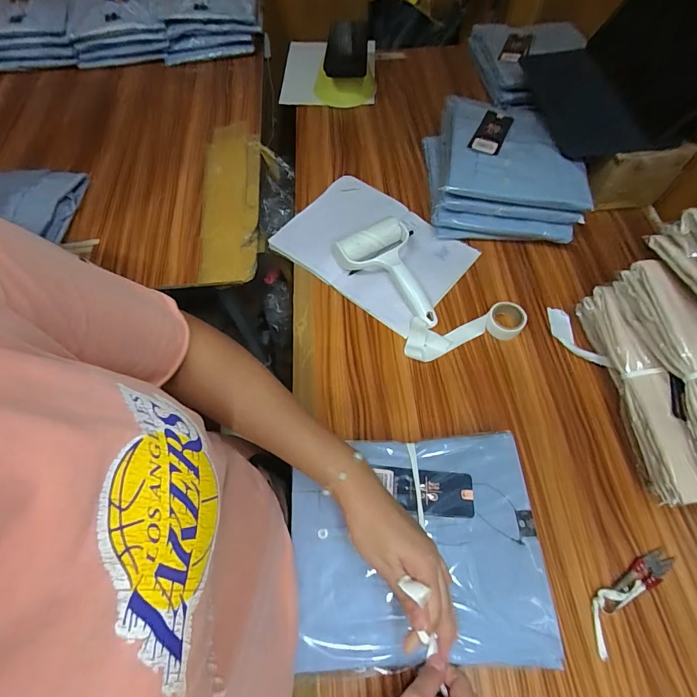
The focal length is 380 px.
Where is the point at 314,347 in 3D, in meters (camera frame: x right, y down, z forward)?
(-0.048, -0.001, 0.550)

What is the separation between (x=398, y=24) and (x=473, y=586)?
123.5 centimetres

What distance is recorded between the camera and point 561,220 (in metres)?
0.571

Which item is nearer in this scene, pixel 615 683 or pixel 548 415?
pixel 615 683

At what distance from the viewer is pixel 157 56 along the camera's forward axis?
0.910 meters

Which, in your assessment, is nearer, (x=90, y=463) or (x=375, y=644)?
(x=90, y=463)

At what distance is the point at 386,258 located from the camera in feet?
1.899

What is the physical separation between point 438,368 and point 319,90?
65.5 cm

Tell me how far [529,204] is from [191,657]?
61.9 cm

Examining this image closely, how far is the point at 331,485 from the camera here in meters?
0.335

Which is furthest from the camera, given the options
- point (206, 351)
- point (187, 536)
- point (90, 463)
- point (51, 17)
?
point (51, 17)

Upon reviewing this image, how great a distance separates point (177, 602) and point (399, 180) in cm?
101.9

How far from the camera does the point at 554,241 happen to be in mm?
603

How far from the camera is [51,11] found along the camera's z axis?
868 mm

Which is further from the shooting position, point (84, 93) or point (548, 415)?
point (84, 93)

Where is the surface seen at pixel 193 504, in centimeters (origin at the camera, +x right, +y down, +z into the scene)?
(-7.8, 7.9, 19.4)

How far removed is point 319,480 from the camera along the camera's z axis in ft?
1.117

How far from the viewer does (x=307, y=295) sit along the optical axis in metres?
0.597

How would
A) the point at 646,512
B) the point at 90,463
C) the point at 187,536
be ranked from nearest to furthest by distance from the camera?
the point at 90,463 → the point at 187,536 → the point at 646,512

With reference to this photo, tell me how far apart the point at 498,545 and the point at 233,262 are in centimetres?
53.0

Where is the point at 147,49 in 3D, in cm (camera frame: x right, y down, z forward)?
(-46.8, -69.4, 89.5)

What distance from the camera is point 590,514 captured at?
443 mm

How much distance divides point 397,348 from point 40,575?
17.65 inches
